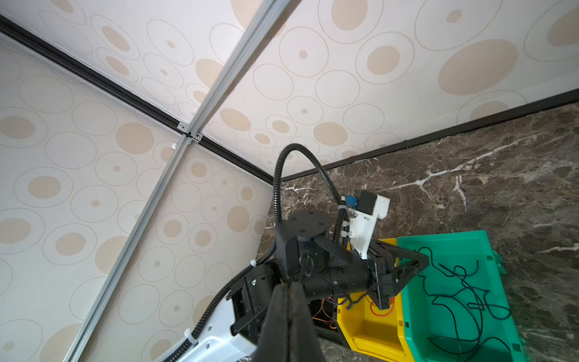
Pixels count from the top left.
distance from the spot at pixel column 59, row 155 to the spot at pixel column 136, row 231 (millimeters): 283
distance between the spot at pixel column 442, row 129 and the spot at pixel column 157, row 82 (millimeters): 780
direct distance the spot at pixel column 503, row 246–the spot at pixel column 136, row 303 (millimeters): 904
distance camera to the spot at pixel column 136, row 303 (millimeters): 626
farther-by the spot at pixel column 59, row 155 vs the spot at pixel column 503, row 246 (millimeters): 259
